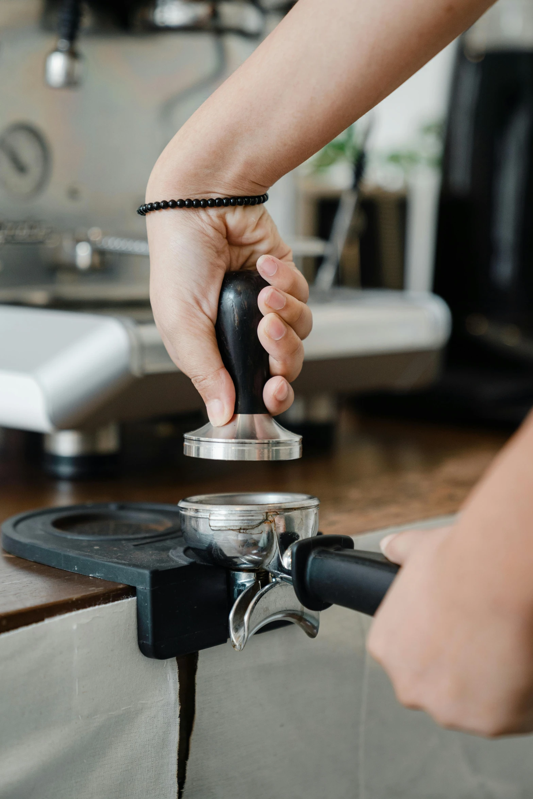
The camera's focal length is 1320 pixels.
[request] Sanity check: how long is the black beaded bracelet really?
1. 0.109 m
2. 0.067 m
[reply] 2.
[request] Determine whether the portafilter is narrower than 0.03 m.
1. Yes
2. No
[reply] 2.
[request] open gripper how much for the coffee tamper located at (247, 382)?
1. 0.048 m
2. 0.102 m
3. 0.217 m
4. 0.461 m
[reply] 1.
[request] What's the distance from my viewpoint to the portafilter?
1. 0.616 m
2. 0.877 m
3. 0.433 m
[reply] 1.
